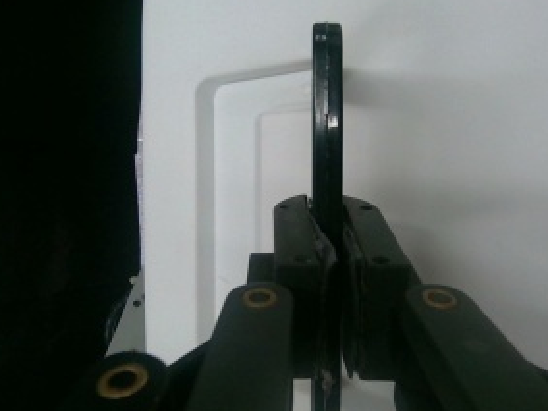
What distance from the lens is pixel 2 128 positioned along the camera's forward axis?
2.818ft

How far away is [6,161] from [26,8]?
0.305 meters

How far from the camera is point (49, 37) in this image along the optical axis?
870mm

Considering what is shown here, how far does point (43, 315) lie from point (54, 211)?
241mm

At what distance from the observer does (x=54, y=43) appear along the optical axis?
2.891ft

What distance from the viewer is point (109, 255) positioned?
105.9cm

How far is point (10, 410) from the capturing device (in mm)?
934

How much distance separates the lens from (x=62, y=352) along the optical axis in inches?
39.61

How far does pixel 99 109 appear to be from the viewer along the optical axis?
970 millimetres

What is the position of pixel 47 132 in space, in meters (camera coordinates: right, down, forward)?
(-0.487, -0.158, 0.913)

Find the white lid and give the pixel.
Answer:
[506,168]

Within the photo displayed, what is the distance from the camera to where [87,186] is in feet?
3.272

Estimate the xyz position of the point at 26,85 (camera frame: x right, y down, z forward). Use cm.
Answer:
(-50.6, -24.5, 86.8)

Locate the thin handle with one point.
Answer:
(325,110)

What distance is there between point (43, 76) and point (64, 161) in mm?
184
